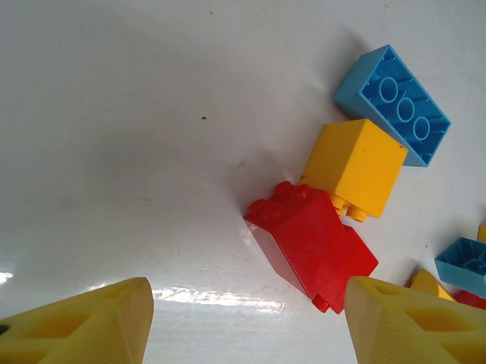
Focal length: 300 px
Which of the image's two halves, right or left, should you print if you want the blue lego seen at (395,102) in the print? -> right
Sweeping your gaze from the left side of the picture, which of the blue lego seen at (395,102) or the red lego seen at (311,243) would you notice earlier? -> the red lego
